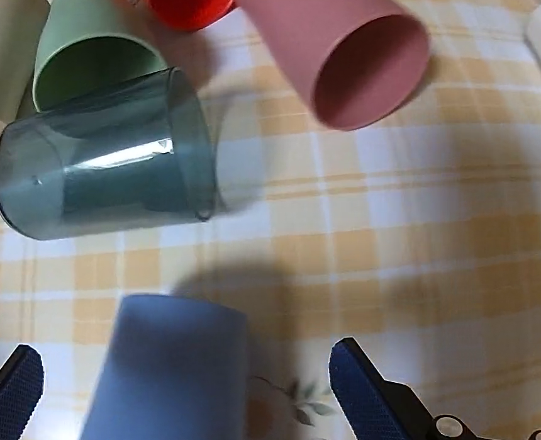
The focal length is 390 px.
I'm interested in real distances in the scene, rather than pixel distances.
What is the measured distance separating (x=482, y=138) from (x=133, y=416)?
22.1 centimetres

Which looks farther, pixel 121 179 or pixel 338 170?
pixel 338 170

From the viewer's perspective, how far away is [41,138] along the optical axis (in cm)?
14.3

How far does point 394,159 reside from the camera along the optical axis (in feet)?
0.649

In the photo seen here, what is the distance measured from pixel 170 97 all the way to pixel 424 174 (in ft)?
0.435

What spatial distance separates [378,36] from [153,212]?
15.2 centimetres

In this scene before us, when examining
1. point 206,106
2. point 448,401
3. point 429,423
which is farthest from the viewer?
point 206,106

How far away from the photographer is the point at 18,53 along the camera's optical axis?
20.3 cm

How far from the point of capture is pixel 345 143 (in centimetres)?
20.3

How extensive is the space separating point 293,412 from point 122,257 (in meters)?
0.116

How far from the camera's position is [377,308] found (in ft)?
0.576

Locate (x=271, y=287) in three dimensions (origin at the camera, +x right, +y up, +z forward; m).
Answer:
(0.001, -0.032, 0.182)

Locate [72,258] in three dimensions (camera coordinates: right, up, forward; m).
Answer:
(-0.108, -0.020, 0.192)

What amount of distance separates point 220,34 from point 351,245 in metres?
0.157

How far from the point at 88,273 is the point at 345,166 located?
5.77 inches

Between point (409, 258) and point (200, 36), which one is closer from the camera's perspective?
point (409, 258)

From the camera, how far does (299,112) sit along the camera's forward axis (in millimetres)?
210

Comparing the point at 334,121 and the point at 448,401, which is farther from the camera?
the point at 334,121

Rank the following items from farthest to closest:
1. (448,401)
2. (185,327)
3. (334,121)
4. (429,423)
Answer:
(334,121), (448,401), (185,327), (429,423)

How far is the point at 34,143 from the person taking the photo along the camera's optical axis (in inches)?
5.61

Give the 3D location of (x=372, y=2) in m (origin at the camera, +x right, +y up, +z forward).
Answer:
(0.048, 0.091, 0.144)

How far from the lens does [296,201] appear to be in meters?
0.194

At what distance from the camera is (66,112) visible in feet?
0.480
